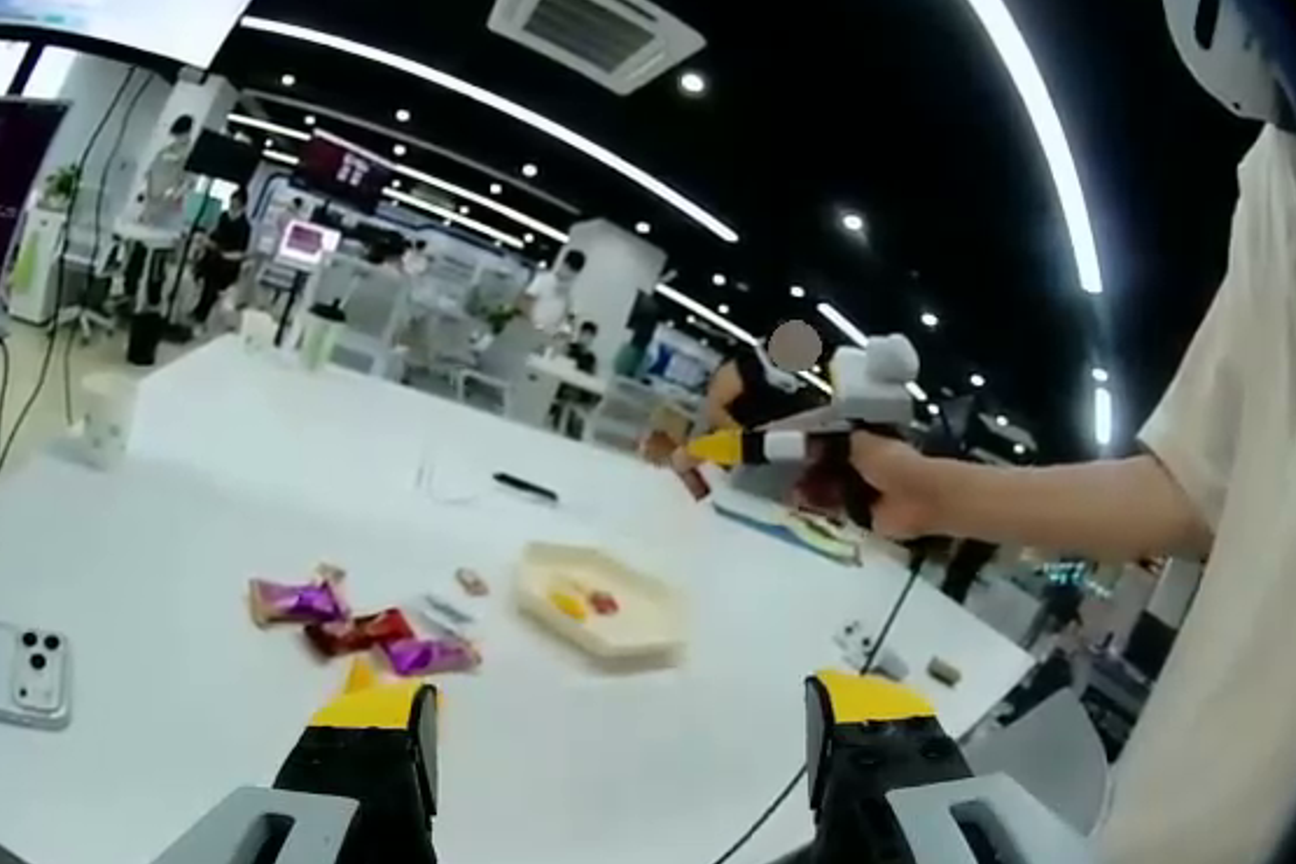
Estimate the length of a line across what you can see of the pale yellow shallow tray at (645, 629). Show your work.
Physical span ≈ 20.4 cm
Opposite edges: (519, 564), (682, 645)
Apparent span = √((682 - 519)² + (645 - 564)²) = 182 px
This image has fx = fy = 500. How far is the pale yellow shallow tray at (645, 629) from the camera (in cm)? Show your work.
Depth = focal length · physical span / apparent span = 500 · 20.4 / 182 = 56.0 cm
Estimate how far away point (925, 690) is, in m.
0.661
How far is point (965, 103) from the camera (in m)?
1.526
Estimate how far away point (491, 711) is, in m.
0.333
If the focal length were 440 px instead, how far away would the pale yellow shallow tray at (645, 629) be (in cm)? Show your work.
Depth = focal length · physical span / apparent span = 440 · 20.4 / 182 = 49.3 cm
